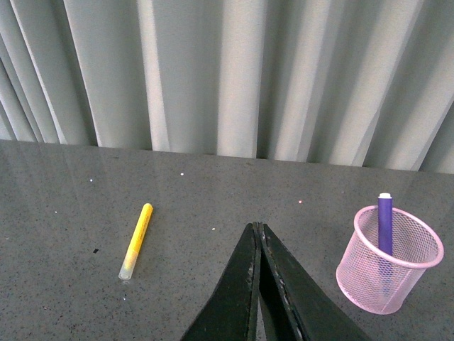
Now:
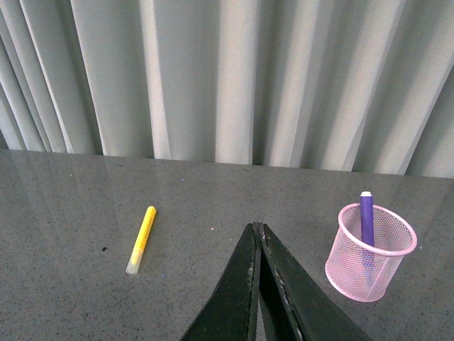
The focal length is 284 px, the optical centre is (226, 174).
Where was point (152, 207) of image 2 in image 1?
[148, 205]
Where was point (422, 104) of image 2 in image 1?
[443, 95]
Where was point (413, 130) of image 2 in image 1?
[431, 123]
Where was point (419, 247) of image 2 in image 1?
hidden
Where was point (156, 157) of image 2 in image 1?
[154, 149]
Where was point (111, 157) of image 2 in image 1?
[106, 148]
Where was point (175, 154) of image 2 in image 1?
[174, 146]
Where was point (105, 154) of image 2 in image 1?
[100, 145]
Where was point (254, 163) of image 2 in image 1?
[258, 157]
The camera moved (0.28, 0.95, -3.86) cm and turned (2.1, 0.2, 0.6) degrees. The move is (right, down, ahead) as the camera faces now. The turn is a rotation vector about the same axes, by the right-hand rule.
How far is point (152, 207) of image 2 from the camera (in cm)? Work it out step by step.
Match in image 1: (148, 205)
Lens distortion: small
Without the rotation = (148, 205) rotated by (-2.1, -0.2, -0.6) degrees = (147, 216)
Disparity in y = 216 - 207 = 9 px, too small to triangulate
Depth ≈ 48.5 cm
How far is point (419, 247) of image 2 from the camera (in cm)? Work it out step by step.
Match in image 1: hidden, so can't triangulate
Depth ≈ 45.5 cm
